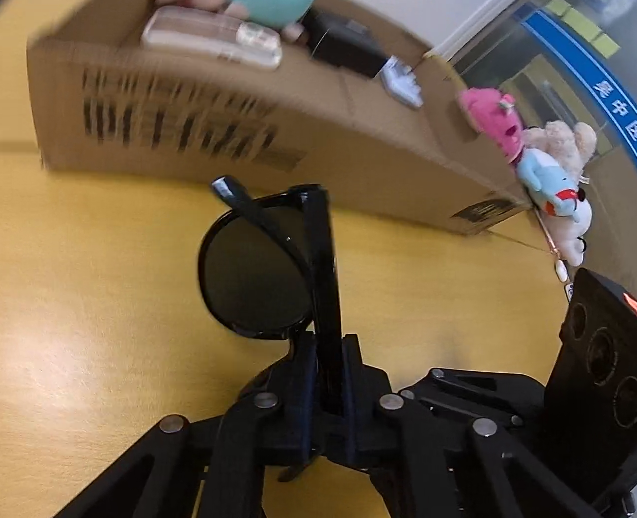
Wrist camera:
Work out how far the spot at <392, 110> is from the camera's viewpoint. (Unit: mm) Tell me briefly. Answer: Looks like 367 mm.
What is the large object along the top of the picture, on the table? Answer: An open cardboard box
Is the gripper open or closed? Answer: The gripper is closed around something.
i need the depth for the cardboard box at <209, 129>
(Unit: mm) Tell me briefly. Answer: Somewhere near 141 mm.
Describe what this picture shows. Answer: A black robot gripper holds a pair of dark sunglasses over a yellowish wooden table, with an open cardboard box of items and some small plush toys behind it.
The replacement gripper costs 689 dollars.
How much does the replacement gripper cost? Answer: The replacement gripper costs 689 dollars.
